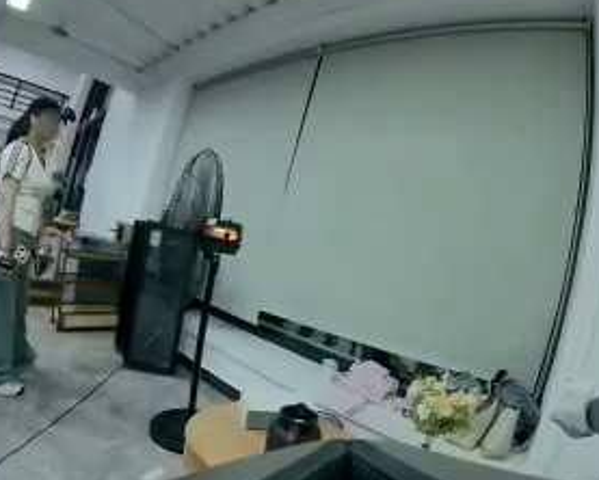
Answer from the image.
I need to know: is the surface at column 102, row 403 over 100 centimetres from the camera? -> yes
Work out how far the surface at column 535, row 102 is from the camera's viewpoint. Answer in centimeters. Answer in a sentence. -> The camera sees the surface at column 535, row 102 at a depth of 133 centimetres.
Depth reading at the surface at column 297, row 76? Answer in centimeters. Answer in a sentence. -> The distance between the camera and the surface at column 297, row 76 comes out to 241 centimetres.
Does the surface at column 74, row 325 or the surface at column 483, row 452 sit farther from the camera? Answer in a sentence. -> Between the surface at column 74, row 325 and the surface at column 483, row 452, the object deeper in the scene is the surface at column 74, row 325.
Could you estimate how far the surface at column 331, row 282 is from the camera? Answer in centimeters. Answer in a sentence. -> The surface at column 331, row 282 lies at roughly 187 centimetres from the camera.
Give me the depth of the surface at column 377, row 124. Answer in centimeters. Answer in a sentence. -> Seen from the camera, the surface at column 377, row 124 lies at a depth of 187 centimetres.
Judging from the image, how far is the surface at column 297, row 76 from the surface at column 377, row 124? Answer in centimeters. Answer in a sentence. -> The surface at column 297, row 76 and the surface at column 377, row 124 are 90 centimetres apart.
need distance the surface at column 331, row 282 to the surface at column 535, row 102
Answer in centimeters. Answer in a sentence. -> The direct distance between the surface at column 331, row 282 and the surface at column 535, row 102 works out to 146 centimetres.
